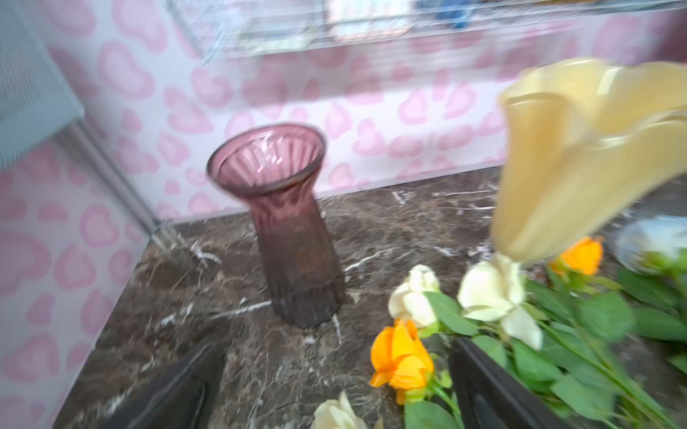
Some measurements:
Determine if the end effector, advanced 2 in along its pointing direction, would still be short of the creamy yellow vase located at (573, 173). Reply YES or NO.
Answer: YES
Up or down in the image to point at the thin green flower stem located at (604, 370)? Tell me briefly.
Answer: Down.
Is the thin green flower stem located at (604, 370) positioned to the left or right of the gripper in this frame? Tell me briefly.
Answer: I'm going with right.
